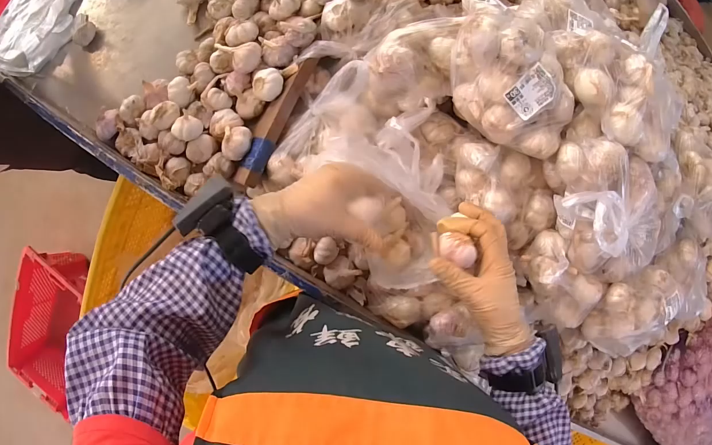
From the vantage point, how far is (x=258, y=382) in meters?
0.22

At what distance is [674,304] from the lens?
322 mm

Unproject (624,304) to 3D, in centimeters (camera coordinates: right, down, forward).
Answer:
(33.9, 9.4, 34.2)

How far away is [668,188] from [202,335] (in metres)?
0.59

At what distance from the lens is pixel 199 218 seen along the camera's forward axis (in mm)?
322

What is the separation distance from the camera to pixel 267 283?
0.77 m

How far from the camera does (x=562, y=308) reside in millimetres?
389

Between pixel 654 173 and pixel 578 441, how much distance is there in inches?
32.57

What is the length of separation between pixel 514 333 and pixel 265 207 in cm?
28.2

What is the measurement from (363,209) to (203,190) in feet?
0.56

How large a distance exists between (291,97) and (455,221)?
0.873ft

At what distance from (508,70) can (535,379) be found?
0.33 m

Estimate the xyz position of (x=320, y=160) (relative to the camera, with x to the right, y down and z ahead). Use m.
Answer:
(-0.041, -0.072, 0.407)

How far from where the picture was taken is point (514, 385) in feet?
1.09

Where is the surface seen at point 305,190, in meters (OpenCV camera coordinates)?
(-0.051, -0.034, 0.361)

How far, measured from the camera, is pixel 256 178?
45.3 centimetres

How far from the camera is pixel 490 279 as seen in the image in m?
0.33

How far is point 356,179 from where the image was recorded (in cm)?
37.9
